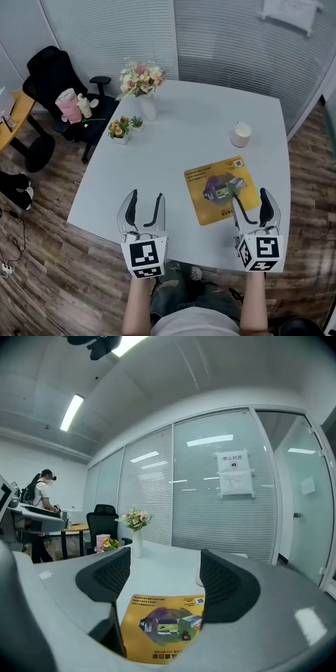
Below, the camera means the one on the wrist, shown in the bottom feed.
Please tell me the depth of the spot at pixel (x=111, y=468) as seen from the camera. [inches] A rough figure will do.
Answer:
Around 74 in.
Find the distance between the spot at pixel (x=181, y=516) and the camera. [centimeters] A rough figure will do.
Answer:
Around 107 cm.
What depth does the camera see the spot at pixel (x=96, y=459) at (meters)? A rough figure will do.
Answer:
Around 2.34 m.
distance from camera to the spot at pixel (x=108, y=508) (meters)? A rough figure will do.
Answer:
Around 1.40 m.
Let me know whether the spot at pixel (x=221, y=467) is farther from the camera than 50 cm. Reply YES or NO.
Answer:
YES.
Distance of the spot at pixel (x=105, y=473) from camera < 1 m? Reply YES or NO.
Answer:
NO.
